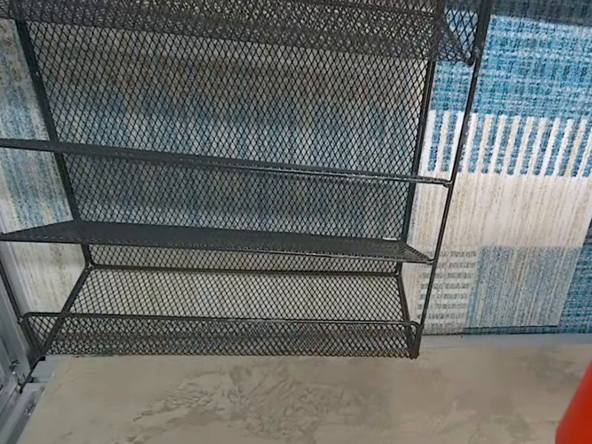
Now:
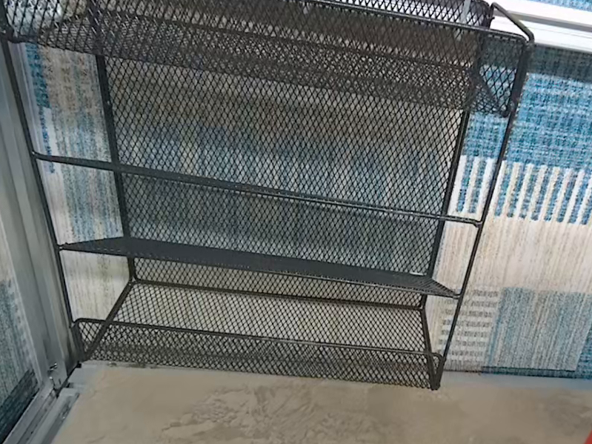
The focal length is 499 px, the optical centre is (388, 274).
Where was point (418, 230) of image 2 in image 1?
[388, 193]
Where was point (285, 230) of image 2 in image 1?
[248, 201]
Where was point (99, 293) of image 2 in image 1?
[56, 282]
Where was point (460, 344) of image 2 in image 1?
[440, 307]
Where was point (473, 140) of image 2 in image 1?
[441, 93]
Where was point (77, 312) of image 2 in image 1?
[31, 304]
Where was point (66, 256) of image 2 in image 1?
[8, 247]
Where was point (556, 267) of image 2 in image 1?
[534, 222]
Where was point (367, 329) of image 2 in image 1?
[342, 300]
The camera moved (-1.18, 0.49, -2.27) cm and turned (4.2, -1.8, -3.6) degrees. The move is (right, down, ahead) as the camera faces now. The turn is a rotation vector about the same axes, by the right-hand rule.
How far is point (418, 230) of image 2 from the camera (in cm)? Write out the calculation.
In image 1: (388, 193)
Lens distortion: small
With the camera's turn undone = (388, 193) rotated by (-4.2, 1.8, 3.6) degrees = (408, 231)
Shift in x = 408 - 418 = -10 px
Pixels from centre = 408 - 388 = 20 px
Depth = (focal length * move right - pixels from centre * move ahead) / shift = (499 * (-1.18) - 20 * (-2.27)) / (-10) = (-588.82 - (-45.4)) / (-10) = -543.42 / (-10) = 54.3 cm
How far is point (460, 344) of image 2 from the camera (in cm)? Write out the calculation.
In image 1: (440, 307)
Lens distortion: small
With the camera's turn undone = (440, 307) rotated by (-4.2, 1.8, 3.6) degrees = (453, 348)
Shift in x = 453 - 460 = -7 px, too small to triangulate
Depth: about 63.8 cm
